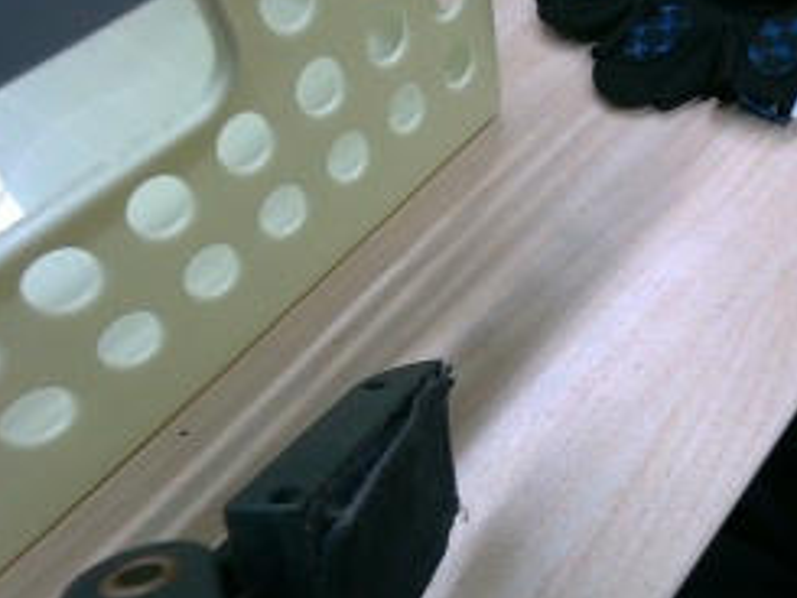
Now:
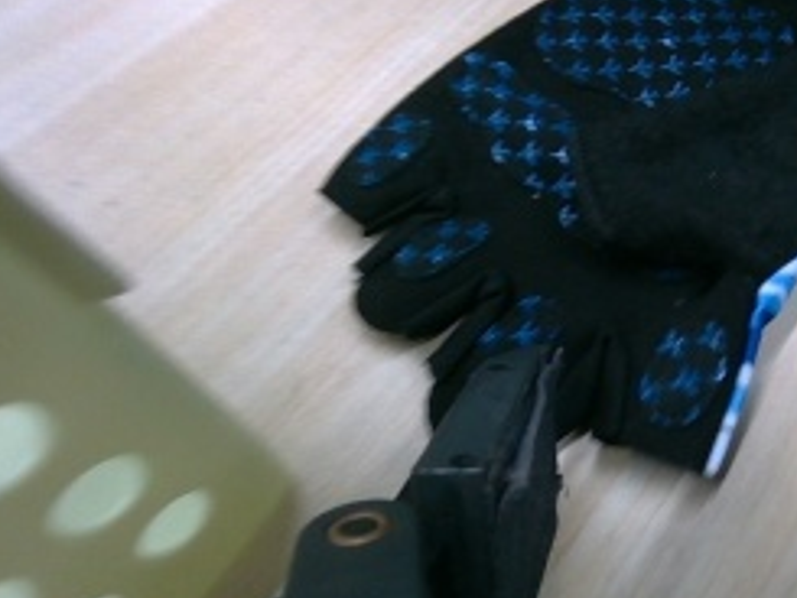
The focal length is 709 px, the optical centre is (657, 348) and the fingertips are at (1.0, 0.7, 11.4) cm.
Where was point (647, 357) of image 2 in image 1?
[753, 34]
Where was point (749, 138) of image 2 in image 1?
out of view
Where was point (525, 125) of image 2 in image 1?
out of view
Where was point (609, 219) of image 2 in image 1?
out of view
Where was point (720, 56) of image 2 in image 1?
out of view
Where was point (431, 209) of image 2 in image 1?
out of view
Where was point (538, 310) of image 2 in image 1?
[674, 12]
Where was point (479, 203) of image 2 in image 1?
out of view
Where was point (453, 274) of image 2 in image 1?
out of view
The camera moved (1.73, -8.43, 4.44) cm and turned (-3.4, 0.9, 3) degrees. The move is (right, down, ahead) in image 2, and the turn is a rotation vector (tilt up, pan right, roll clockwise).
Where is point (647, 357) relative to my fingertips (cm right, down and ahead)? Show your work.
Same point in image 1: (753, 34)
Lens distortion: small
With the camera's turn undone = (753, 34) rotated by (3.4, -0.9, -3) degrees = (726, -22)
Shift in y = -22 - 357 = -379 px
Pixels from centre = -22 - 348 = -370 px
Depth = (focal length * move down - pixels from centre * move ahead) / shift = (709 * (-8.43) - (-370) * 4.44) / (-379) = (-5976.87 - (-1642.8)) / (-379) = -4334.07 / (-379) = 11.4 cm
Right of the camera = (x - centre x) * depth / focal length = (647 - 657) * 11.4 / 709 = -0.2 cm
Down from the camera = (y - centre y) * depth / focal length = (357 - 348) * 11.4 / 709 = 0.1 cm
From the fingertips = (right, down, depth) - fingertips = (-0.2, 0.1, 11.4) - (1.0, 0.7, 11.4) = (-1.2, -0.6, 0.0) cm
Between the fingers? yes
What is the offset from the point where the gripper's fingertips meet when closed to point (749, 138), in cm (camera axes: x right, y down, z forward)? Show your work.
Same point in image 1: out of view, so can't triangulate
Depth ~ 13.7 cm
Right of the camera = (x - centre x) * depth / focal length = (749 - 657) * 13.7 / 709 = 1.8 cm
Down from the camera = (y - centre y) * depth / focal length = (138 - 348) * 13.7 / 709 = -4.1 cm
From the fingertips = (right, down, depth) - fingertips = (1.8, -4.1, 13.7) - (1.0, 0.7, 11.4) = (0.8, -4.8, 2.3) cm
Between the fingers? no
